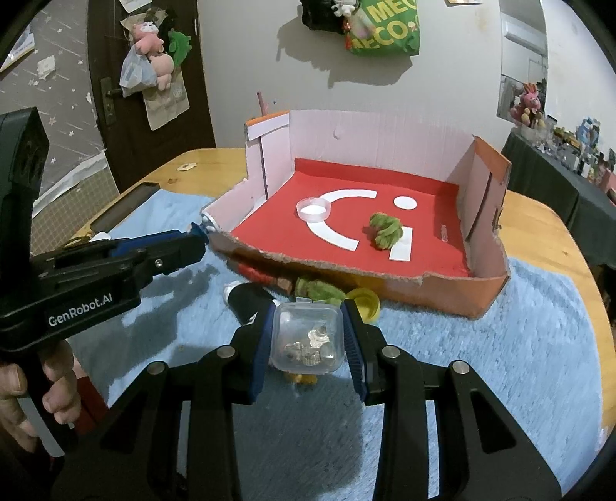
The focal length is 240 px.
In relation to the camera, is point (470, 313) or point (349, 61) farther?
point (349, 61)

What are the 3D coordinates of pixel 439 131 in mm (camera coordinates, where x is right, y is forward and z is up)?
(179, 250, 156)

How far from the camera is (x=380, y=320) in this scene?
177 mm

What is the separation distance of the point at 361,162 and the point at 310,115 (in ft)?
0.341

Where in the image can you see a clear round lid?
(314, 209)

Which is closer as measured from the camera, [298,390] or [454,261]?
[298,390]

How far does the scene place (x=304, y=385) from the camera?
144 millimetres

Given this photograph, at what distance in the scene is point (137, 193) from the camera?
0.399 metres

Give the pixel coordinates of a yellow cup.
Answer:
[366, 303]

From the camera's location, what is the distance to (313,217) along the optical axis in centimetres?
26.9

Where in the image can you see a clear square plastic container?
(307, 337)

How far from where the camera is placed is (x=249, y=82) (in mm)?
1125

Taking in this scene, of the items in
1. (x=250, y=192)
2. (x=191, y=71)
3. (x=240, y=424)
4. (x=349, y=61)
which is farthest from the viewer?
(x=191, y=71)

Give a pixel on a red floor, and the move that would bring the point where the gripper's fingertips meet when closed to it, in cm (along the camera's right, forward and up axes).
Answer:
(424,200), offset (16.5, 16.7, 10.3)

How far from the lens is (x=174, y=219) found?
306 mm

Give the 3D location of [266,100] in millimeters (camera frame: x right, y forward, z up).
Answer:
(-226, 1177, 870)

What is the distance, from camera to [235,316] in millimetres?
188

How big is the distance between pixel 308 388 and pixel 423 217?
0.783ft

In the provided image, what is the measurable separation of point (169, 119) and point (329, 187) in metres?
1.291

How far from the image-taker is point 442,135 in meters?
0.252

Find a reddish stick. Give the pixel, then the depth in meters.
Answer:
(262, 276), 0.205 meters

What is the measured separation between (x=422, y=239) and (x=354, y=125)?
0.603ft
